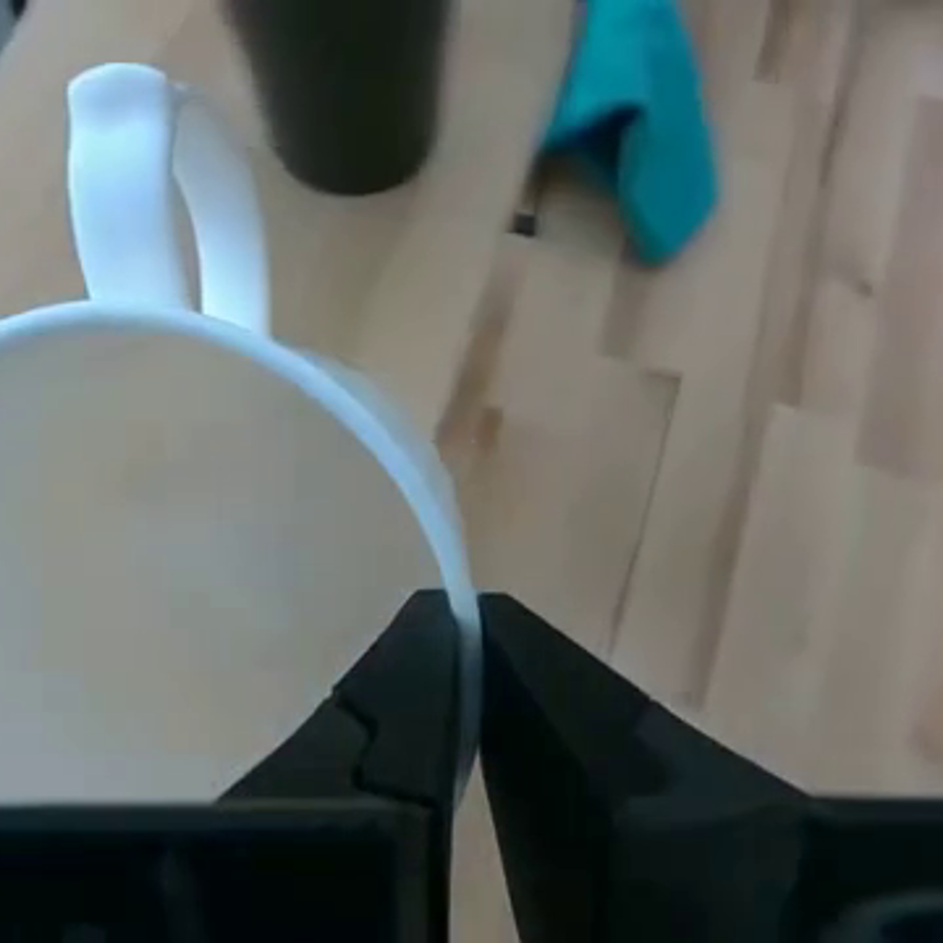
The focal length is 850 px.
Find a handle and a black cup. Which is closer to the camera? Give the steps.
Handle: at (147, 134), depth ≈ 10.9 cm
Black cup: at (344, 53), depth ≈ 22.3 cm
Comparison: 10.9 < 22.3
Closer to the camera: handle
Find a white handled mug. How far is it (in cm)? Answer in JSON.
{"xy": [129, 522], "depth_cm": 13.2}
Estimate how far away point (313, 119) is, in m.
0.251
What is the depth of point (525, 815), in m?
0.077
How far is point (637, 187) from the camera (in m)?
0.414
